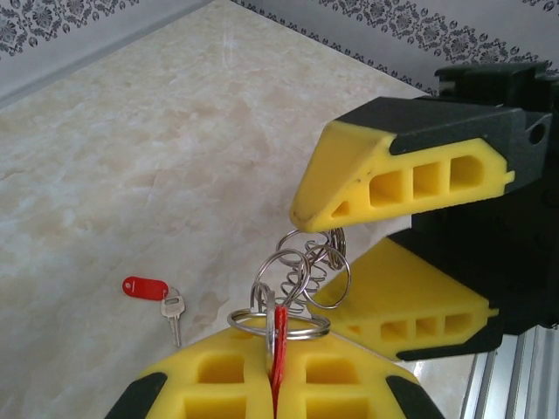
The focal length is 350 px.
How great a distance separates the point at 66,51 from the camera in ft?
1.888

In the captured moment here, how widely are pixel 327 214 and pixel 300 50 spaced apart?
685 mm

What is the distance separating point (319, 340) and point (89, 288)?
1.181ft

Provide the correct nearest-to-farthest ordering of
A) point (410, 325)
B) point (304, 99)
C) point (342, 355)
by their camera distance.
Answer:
1. point (342, 355)
2. point (410, 325)
3. point (304, 99)

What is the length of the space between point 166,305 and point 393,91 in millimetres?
568

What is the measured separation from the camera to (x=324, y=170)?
0.110 m

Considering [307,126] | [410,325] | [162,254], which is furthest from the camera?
[307,126]

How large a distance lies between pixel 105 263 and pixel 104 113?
0.257 meters

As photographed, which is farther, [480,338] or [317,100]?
[317,100]

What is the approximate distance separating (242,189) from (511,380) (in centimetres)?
38.7

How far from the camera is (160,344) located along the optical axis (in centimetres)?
34.5

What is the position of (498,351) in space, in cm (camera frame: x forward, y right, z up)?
(39.3, 26.0, -16.1)

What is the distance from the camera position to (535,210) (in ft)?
0.380

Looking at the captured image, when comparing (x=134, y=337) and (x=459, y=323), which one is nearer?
(x=459, y=323)

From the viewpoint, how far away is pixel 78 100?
20.69 inches

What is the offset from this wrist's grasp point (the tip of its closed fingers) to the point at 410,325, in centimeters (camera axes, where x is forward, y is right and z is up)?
(3.1, 4.9, -0.7)

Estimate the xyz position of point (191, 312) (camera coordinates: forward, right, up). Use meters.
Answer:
(0.368, -0.088, -0.107)

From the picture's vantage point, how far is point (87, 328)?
34.3cm

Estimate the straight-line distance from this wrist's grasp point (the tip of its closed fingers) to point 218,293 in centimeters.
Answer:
30.2

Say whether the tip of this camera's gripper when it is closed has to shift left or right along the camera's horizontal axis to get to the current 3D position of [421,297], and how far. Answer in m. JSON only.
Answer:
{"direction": "right", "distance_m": 0.054}

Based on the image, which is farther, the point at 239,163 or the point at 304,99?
the point at 304,99

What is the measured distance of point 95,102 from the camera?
1.734ft

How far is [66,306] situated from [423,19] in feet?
2.502

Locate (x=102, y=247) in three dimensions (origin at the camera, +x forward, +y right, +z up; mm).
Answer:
(395, -198, -41)

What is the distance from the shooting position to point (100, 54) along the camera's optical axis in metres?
0.605

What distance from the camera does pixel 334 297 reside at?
134 mm

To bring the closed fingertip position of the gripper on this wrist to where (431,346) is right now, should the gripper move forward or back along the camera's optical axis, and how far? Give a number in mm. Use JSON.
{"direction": "forward", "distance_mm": 35}
